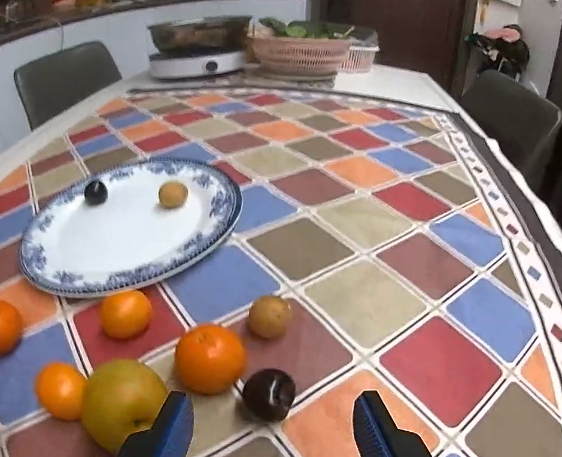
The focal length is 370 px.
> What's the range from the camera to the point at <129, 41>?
~1621 mm.
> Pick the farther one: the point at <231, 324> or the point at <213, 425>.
The point at <231, 324>.
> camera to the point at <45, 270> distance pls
~259 mm.
